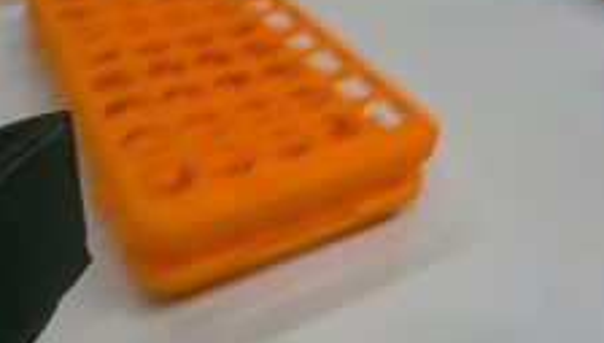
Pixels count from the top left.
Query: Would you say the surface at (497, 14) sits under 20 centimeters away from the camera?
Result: nope
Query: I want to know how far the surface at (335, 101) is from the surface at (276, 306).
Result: around 8.4 centimeters
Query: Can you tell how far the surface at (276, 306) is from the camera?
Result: around 22.2 centimeters
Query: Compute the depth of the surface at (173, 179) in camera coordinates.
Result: around 20.5 centimeters
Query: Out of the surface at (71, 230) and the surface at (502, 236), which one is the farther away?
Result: the surface at (502, 236)
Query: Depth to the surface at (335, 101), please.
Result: around 24.0 centimeters
